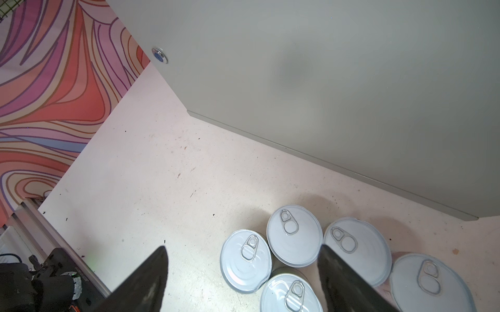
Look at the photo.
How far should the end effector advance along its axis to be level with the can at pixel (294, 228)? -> Approx. 4.5 in.
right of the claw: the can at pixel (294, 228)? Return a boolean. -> True
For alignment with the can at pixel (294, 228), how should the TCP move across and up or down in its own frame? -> 3.1 in right, 4.3 in down.
